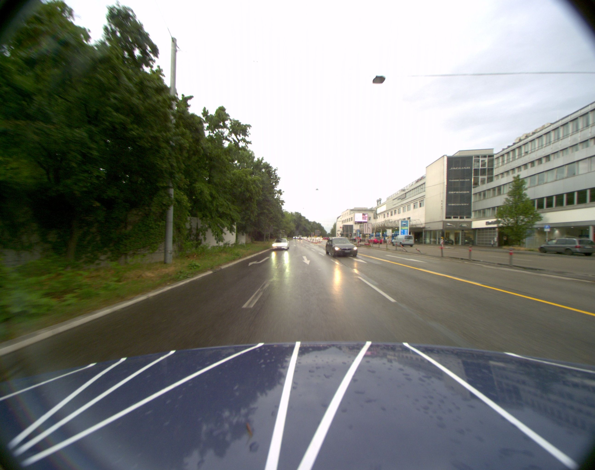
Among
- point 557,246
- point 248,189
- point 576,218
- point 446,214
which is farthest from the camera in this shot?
point 446,214

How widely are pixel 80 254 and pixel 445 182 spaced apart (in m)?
54.8

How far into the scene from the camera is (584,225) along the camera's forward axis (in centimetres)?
2368

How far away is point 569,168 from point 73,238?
48.3 meters

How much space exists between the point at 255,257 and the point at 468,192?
4798 centimetres

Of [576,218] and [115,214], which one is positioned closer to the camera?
[115,214]

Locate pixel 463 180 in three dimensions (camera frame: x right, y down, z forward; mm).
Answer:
(34312, -11833, 43445)

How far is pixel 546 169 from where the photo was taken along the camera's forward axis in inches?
1101

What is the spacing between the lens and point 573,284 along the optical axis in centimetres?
673

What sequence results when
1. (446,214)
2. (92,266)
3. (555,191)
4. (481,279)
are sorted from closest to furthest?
(481,279) < (92,266) < (555,191) < (446,214)

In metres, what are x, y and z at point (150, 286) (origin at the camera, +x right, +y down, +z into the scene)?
(-4.79, 1.60, 6.78)

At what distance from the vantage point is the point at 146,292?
6204mm

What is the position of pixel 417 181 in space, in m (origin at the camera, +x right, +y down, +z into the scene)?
(33.14, -15.43, 58.11)

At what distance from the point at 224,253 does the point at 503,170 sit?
53350 millimetres

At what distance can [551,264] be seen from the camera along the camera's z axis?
39.6 feet

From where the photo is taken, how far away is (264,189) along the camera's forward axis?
29.0 meters

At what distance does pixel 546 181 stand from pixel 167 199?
4402 centimetres

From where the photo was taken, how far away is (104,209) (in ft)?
30.1

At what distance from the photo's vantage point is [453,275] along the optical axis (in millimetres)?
8332

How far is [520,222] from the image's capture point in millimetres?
27733

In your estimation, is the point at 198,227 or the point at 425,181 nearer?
the point at 198,227

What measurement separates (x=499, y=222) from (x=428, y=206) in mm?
20979

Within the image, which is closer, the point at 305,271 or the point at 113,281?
the point at 113,281
